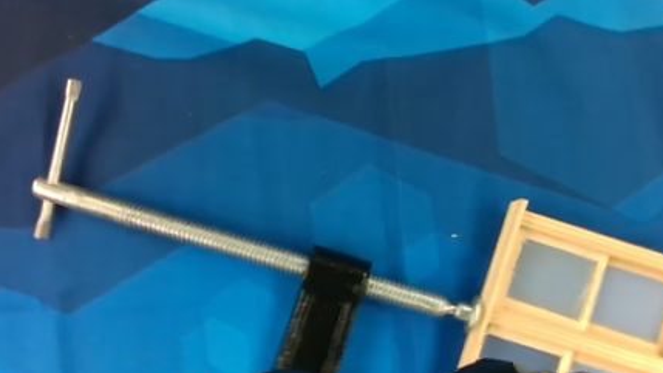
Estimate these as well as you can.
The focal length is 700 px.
Estimate how far from the lens pixel (537, 336) is. Report lengths in cm.

Approx. 42.9 centimetres

Estimate how far from the lens pixel (419, 119) is. Report lengths in cm.

Approx. 44.2 centimetres

Estimate how far from the lens pixel (611, 23) is. Report lengths in cm.

Approx. 43.3 centimetres

Estimate how far from the lens pixel (652, 358) is. Report lengths in cm.

Approx. 42.4 centimetres

Estimate how far from the lens pixel (461, 191) is. Report lengths in cm.

Approx. 44.1 centimetres

Estimate how far from the lens pixel (509, 265) is. Report lengths in cm.

Approx. 42.8 centimetres

